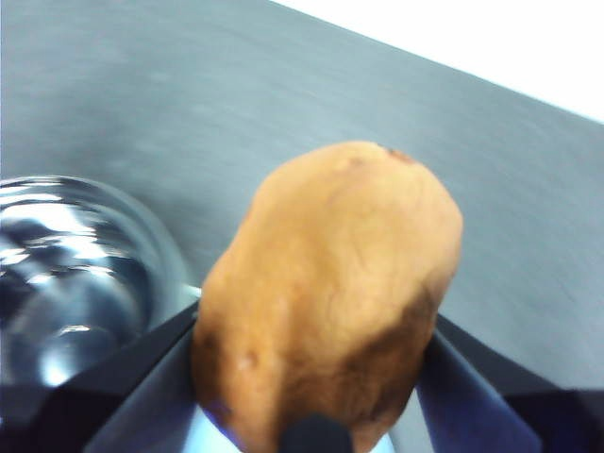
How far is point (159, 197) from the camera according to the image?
0.510 meters

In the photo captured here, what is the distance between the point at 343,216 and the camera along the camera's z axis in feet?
0.274

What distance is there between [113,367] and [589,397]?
83mm

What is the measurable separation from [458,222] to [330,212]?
0.033 metres

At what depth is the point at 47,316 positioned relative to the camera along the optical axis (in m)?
0.426

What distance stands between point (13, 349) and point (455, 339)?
450mm

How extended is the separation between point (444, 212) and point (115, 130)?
0.533 meters

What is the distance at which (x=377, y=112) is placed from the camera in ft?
1.927

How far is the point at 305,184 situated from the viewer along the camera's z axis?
0.297 feet

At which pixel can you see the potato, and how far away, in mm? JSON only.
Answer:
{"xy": [326, 297], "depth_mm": 79}

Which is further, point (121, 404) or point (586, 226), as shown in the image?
point (586, 226)

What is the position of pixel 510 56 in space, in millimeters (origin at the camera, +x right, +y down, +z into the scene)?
(274, -231, 584)

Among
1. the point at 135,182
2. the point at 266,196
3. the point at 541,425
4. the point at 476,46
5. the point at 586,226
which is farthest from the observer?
the point at 476,46

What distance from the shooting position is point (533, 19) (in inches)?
20.81

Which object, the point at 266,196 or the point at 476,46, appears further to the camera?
the point at 476,46

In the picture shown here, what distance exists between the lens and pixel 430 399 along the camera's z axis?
114 millimetres

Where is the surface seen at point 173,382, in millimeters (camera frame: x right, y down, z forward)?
(-32, 38, 102)

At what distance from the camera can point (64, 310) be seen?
42.9 cm
